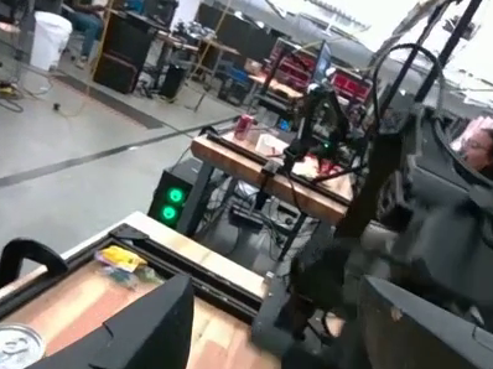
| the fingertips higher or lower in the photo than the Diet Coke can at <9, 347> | higher |
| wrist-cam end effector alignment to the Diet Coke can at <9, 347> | left: 8 inches and down: 6 inches |
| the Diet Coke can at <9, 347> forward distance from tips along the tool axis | 8 inches |
